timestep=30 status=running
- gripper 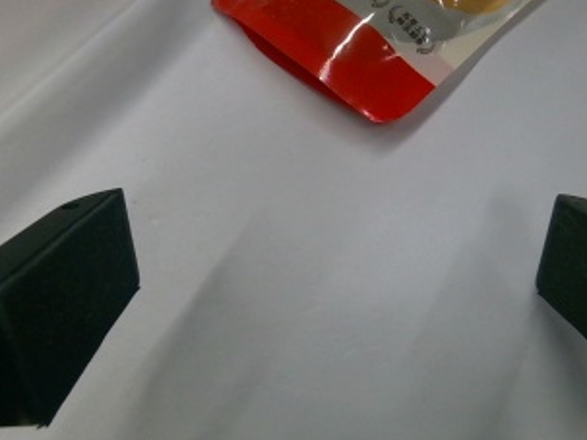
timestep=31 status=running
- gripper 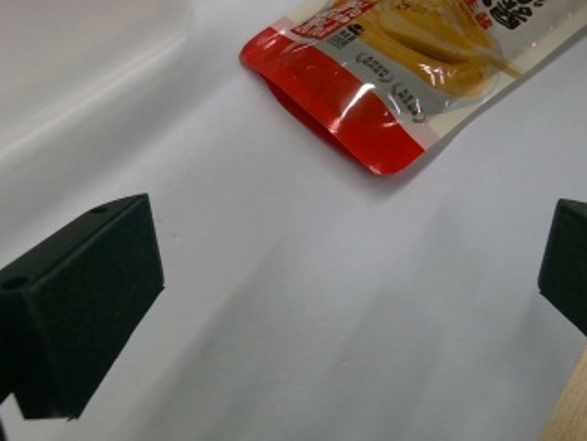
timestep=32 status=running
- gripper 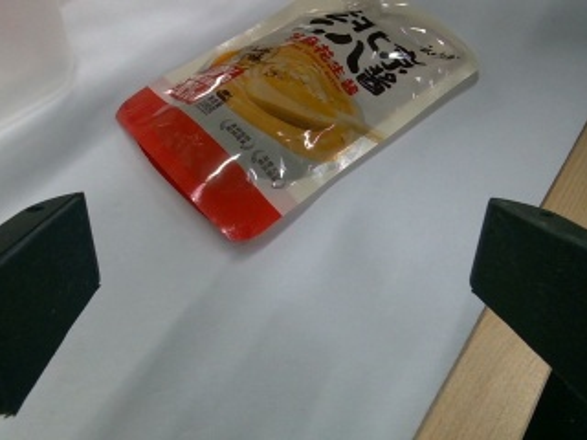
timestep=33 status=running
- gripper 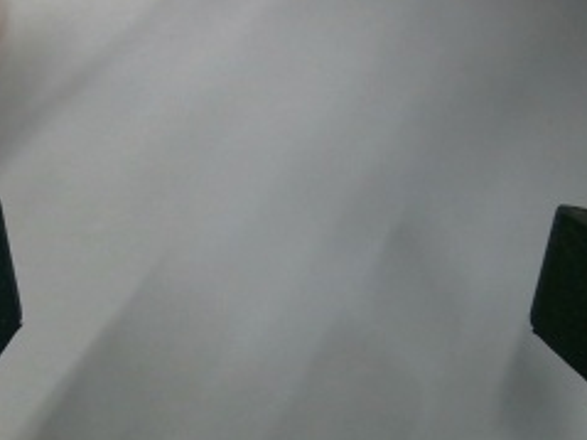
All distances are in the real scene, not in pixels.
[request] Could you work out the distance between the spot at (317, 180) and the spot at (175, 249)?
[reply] 4.2 centimetres
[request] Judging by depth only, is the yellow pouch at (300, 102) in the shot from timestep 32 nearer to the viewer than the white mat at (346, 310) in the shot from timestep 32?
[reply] no
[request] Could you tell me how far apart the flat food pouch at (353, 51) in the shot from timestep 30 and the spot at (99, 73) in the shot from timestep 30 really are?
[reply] 9.6 centimetres
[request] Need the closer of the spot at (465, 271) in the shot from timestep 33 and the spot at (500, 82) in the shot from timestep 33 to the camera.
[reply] the spot at (465, 271) in the shot from timestep 33
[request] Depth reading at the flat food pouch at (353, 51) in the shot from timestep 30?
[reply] 12.1 centimetres
